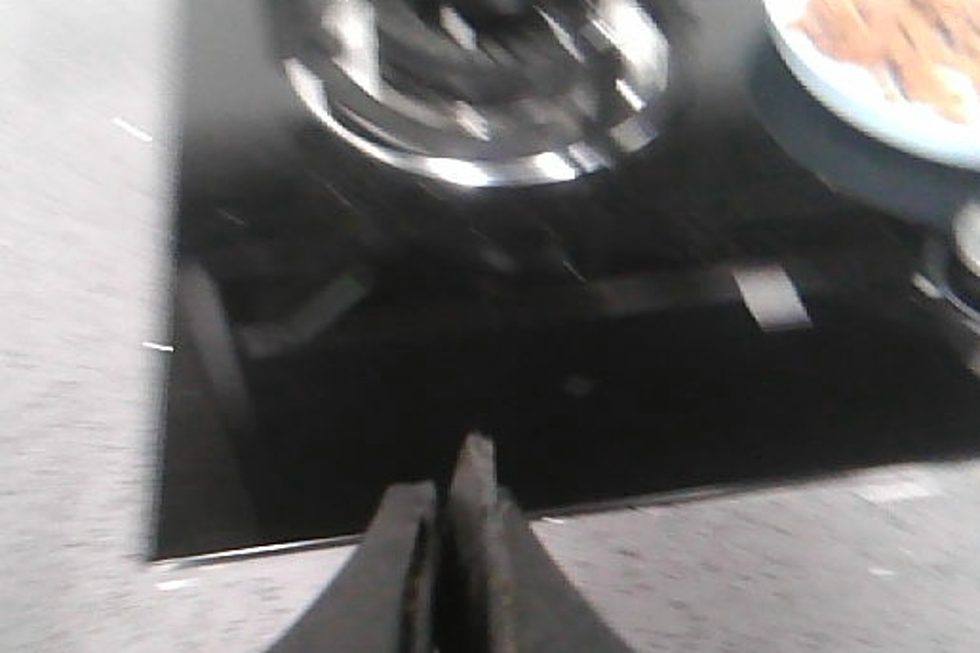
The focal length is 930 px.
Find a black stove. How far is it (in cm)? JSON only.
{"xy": [509, 191], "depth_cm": 38.4}
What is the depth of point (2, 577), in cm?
28.4
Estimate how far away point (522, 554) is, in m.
0.095
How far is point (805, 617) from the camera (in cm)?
27.3
